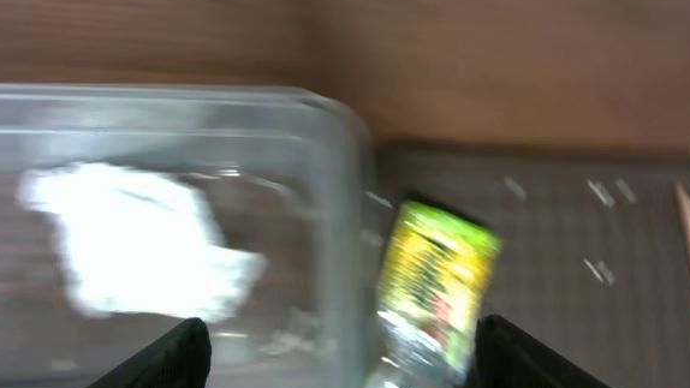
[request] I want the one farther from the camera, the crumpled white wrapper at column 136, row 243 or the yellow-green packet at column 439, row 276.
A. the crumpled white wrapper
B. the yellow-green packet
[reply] B. the yellow-green packet
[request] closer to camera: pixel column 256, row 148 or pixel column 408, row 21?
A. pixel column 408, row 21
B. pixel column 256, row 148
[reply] B. pixel column 256, row 148
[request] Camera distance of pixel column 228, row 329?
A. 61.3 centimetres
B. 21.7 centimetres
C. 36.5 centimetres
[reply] B. 21.7 centimetres
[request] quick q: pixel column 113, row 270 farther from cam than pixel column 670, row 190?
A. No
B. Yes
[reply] A. No
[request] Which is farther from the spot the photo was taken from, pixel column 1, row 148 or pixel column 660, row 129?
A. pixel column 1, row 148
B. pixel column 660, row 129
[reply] B. pixel column 660, row 129
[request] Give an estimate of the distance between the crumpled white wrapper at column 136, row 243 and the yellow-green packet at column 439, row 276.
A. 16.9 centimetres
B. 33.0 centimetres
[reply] A. 16.9 centimetres
